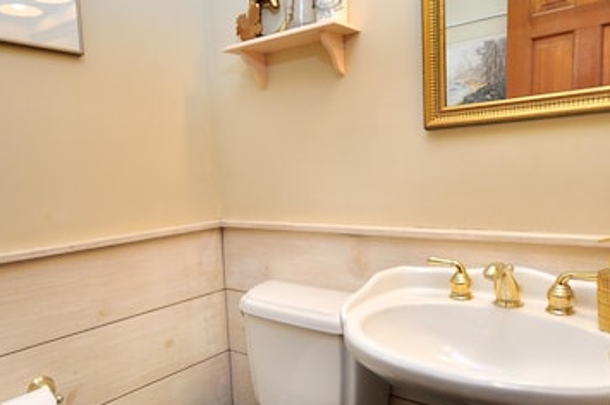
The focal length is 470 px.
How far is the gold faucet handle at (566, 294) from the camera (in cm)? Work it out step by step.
Edge pixels: (582, 271), (552, 314)
Real span ≈ 11.0 cm
Span in pixels = sqrt((582 - 552)^2 + (314 - 271)^2) = 52 px
Depth = focal length * real span / span in pixels = 470 * 11.0 / 52 = 99.4 cm
